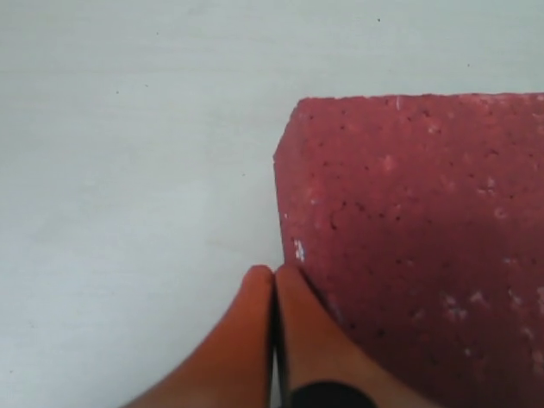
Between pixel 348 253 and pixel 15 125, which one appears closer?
pixel 348 253

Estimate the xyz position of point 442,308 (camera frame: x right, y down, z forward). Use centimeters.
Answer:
(4.0, 2.5, 10.3)

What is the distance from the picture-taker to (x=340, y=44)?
193mm

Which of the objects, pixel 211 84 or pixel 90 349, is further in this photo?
pixel 211 84

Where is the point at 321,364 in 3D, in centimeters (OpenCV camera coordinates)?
(0.8, 2.6, 7.2)

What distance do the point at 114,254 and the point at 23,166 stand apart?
0.155 ft

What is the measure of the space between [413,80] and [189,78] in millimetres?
101

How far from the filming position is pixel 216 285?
15.5cm

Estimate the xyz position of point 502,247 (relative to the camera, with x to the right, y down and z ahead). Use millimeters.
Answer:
(58, 11, 108)

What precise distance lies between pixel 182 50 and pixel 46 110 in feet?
0.20

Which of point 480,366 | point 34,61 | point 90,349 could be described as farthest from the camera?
point 34,61

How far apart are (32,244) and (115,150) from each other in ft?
0.14

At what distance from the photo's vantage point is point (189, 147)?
16.9 cm

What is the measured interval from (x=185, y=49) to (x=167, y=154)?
0.162 feet

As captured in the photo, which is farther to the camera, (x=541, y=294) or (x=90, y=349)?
(x=90, y=349)

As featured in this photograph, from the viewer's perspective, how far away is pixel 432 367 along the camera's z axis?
9.9 centimetres

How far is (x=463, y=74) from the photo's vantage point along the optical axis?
0.20m

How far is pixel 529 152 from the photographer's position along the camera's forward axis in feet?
0.39

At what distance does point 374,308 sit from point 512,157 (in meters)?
0.06

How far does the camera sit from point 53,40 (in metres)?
0.17

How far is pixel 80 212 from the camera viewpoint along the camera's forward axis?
0.510 feet

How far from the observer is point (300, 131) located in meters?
0.12

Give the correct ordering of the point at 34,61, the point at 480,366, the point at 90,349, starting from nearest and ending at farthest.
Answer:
1. the point at 480,366
2. the point at 90,349
3. the point at 34,61
